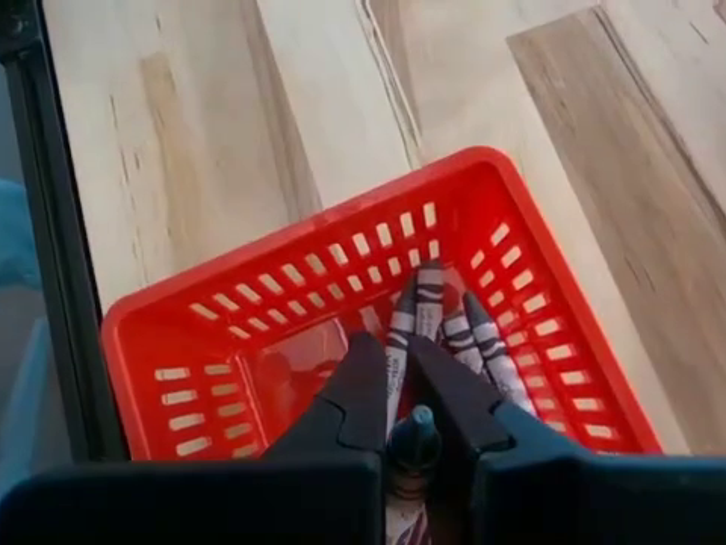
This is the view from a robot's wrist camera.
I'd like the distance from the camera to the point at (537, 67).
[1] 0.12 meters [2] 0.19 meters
[2] 0.19 meters

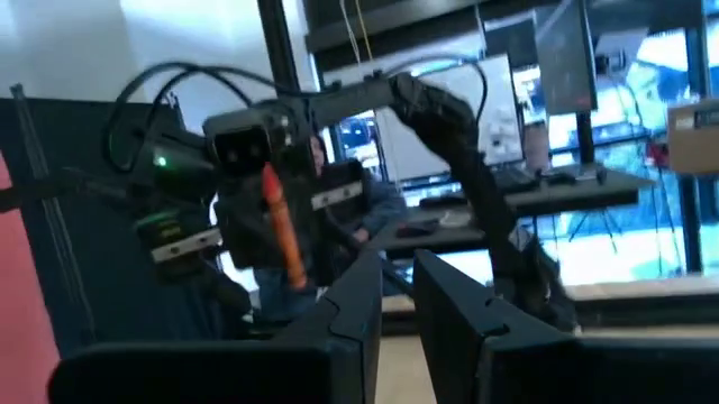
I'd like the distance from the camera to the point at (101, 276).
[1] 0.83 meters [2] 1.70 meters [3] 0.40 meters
[2] 1.70 meters

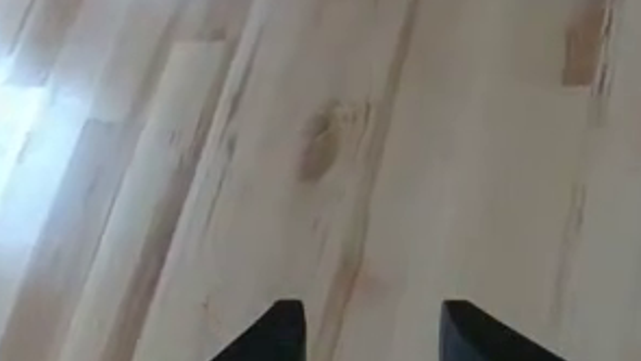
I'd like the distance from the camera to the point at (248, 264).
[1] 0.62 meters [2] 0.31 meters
[2] 0.31 meters

